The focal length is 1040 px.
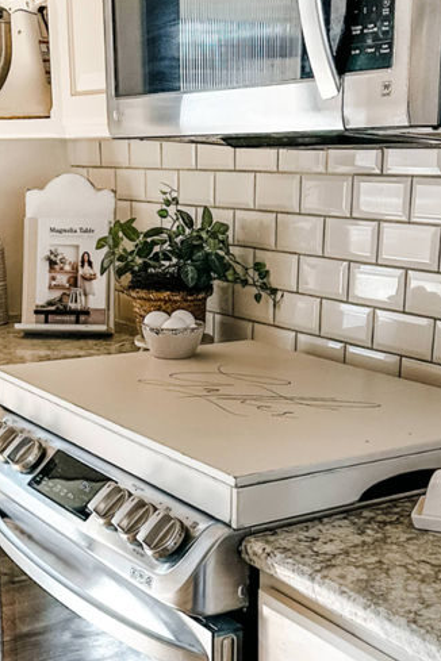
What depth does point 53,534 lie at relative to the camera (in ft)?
5.26

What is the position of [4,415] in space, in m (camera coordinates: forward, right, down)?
(1.82, -0.38, 0.15)

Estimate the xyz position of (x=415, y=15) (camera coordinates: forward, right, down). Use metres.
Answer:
(1.23, 0.22, -0.35)

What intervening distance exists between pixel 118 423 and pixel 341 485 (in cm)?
36

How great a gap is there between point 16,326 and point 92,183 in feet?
1.61

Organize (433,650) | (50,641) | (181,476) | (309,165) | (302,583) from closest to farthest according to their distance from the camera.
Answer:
(433,650) → (302,583) → (181,476) → (50,641) → (309,165)

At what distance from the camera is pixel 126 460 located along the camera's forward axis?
1451 millimetres

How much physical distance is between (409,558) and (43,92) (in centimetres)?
175

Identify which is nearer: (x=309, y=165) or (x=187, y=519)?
(x=187, y=519)

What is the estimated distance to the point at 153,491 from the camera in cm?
137

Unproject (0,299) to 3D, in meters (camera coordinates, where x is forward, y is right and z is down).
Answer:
(2.74, -0.58, -0.08)

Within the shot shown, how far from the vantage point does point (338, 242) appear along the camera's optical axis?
198cm

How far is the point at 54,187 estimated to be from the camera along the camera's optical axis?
101 inches

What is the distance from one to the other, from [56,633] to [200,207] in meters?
1.07

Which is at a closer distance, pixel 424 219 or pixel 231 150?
pixel 424 219

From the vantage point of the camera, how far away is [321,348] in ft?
6.71

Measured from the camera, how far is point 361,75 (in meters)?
1.31

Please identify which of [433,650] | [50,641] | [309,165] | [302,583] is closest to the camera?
[433,650]

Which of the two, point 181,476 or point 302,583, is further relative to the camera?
point 181,476

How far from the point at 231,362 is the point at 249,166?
0.48m

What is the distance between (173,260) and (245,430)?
757mm

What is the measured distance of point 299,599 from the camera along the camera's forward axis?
3.92 ft

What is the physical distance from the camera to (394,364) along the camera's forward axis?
187 centimetres
